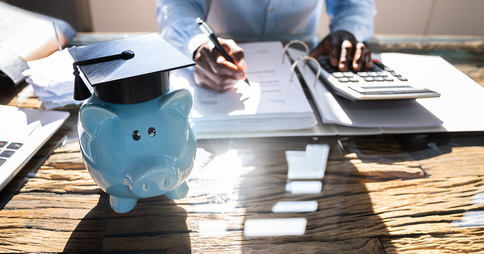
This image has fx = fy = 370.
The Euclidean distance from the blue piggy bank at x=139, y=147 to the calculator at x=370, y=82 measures 0.368 metres.
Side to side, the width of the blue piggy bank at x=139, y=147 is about 0.111 metres.
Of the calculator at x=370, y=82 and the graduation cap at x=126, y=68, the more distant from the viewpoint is the calculator.
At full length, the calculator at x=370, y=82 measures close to 0.198 metres.
